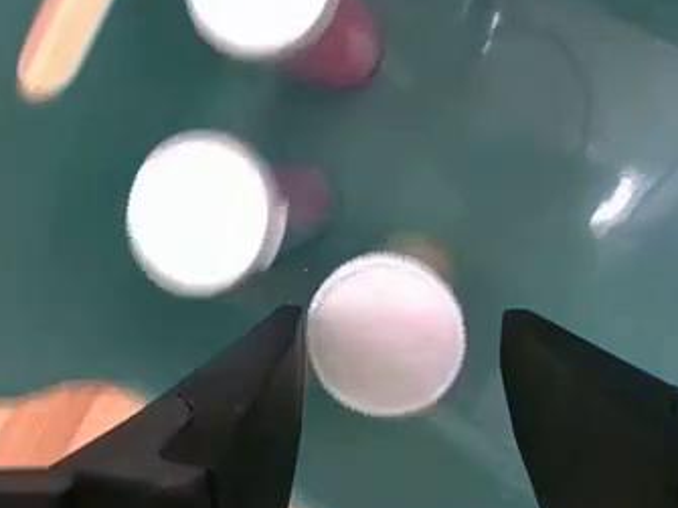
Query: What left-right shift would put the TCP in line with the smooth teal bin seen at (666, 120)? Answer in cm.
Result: 6.5 cm to the right
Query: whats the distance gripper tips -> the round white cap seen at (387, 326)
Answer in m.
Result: 0.008 m
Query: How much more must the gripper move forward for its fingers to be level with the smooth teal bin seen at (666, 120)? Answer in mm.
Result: 56 mm
